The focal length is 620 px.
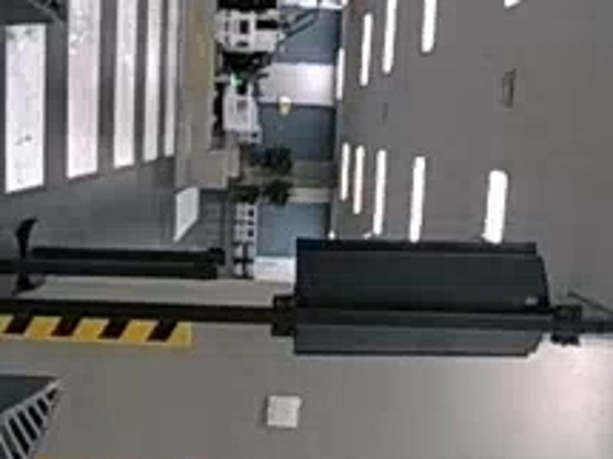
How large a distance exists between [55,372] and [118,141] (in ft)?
7.018

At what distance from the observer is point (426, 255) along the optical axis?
1.777 meters

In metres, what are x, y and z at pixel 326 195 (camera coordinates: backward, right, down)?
(-11.248, 0.353, -0.633)

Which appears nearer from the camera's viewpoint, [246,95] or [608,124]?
[608,124]

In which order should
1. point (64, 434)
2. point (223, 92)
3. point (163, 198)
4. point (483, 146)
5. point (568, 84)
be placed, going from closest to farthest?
point (64, 434), point (568, 84), point (483, 146), point (163, 198), point (223, 92)

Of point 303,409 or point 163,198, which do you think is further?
point 163,198

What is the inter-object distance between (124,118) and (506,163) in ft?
8.940

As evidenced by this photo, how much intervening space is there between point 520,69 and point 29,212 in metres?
3.235

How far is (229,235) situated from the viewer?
1104.5cm

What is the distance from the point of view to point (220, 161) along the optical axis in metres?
7.069

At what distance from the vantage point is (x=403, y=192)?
745.5 cm

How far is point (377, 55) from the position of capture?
9.214 meters

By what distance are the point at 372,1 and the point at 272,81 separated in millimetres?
2348

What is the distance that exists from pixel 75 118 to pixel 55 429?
1.638m

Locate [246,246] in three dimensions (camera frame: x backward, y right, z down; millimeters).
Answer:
(-11606, -1132, 311)

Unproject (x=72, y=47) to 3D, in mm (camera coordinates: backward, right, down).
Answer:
(-3171, -1235, -966)

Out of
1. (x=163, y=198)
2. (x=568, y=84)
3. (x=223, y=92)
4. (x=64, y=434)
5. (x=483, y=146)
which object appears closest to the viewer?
(x=64, y=434)

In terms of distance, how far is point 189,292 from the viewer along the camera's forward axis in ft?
9.210

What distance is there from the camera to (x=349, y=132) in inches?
403.84

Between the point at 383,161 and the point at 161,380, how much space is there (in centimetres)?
654.8

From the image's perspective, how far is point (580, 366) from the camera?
2.543m

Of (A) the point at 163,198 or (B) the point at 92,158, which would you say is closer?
(B) the point at 92,158

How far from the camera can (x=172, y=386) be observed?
2.466 metres
